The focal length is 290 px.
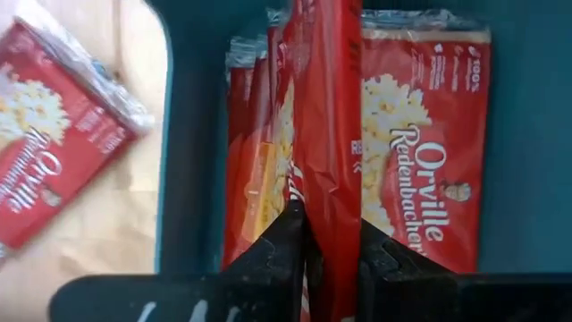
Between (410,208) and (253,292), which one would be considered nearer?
(253,292)

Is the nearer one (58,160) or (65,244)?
(58,160)

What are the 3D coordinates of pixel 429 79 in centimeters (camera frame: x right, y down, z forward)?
(7.4, -4.4, 15.0)

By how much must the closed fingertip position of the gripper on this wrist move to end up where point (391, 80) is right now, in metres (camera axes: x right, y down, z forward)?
(0.044, -0.062, 0.041)

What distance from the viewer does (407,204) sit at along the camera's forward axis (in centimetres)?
15.6

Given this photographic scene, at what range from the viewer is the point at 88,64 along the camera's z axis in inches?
7.98

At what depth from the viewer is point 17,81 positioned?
192 mm

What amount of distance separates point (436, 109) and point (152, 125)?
0.190m

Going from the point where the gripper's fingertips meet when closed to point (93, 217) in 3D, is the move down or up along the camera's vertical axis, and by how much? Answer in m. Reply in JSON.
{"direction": "down", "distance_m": 0.023}

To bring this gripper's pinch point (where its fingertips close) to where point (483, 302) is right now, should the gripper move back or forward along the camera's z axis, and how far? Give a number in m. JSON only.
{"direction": "back", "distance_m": 0.074}

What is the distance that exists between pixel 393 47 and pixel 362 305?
13.0 centimetres

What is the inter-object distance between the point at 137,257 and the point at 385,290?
0.768 ft

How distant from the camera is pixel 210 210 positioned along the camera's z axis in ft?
0.683

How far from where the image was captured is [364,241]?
0.070 meters

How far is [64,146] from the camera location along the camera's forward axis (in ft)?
0.658

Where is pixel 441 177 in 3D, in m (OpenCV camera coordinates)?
(0.082, 0.007, 0.155)

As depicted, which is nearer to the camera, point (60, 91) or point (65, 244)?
point (60, 91)

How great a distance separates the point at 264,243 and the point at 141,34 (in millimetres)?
200

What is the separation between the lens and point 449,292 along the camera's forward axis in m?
0.036

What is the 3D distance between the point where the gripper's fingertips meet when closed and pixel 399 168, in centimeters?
6.9

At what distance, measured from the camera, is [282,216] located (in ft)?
0.286

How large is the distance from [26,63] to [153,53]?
0.079 metres

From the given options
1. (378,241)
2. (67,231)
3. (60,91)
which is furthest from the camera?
(67,231)

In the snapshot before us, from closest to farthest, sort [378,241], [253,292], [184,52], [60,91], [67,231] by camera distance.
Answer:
1. [253,292]
2. [378,241]
3. [184,52]
4. [60,91]
5. [67,231]

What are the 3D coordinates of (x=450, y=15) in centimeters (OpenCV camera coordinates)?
(8.6, -7.8, 15.1)

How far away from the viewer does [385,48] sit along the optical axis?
0.490 feet

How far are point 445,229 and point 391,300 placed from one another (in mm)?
125
